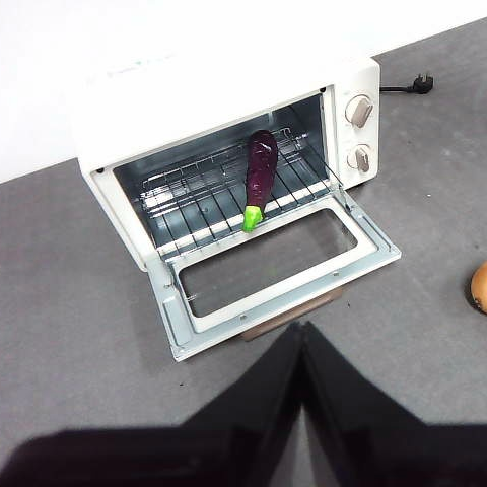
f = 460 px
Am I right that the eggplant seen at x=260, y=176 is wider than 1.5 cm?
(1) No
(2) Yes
(2)
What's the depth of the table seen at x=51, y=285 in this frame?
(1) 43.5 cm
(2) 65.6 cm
(2)
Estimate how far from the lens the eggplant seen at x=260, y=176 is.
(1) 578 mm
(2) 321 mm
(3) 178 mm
(1)
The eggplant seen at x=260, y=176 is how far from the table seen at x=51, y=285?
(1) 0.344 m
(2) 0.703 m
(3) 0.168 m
(1)
